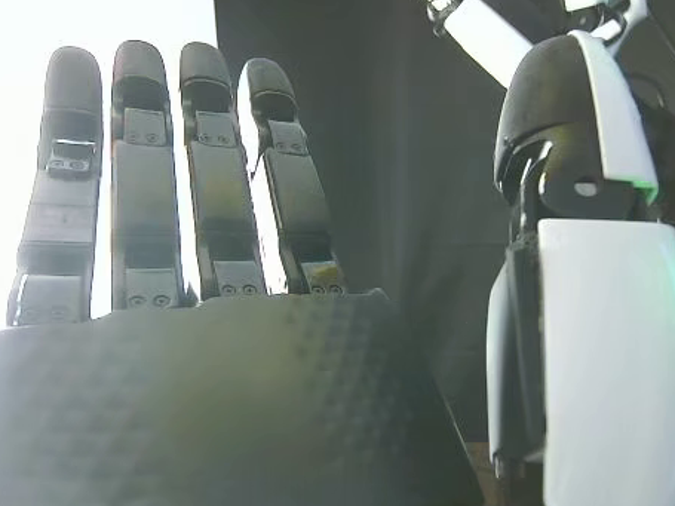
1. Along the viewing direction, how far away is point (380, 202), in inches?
33.5 inches.
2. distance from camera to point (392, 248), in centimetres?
88.9 centimetres.
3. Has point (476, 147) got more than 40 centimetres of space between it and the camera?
Yes.
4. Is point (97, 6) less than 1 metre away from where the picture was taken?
Yes.
